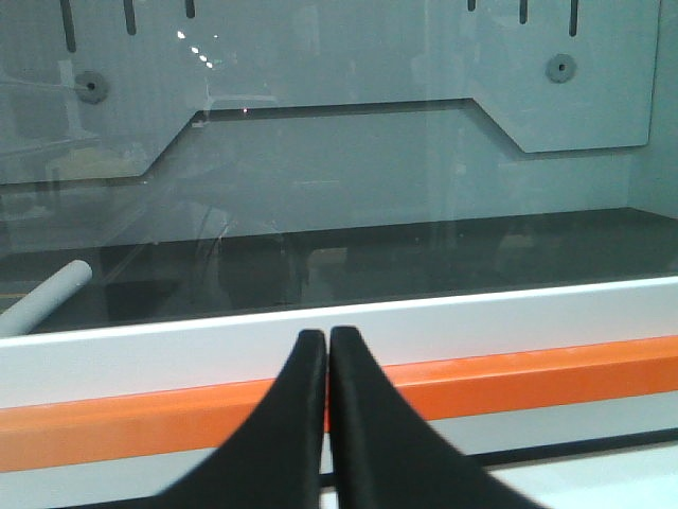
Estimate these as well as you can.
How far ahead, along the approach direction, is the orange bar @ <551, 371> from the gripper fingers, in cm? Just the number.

13.5

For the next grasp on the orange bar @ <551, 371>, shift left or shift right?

right

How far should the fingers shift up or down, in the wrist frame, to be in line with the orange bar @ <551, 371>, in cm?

10.5 down

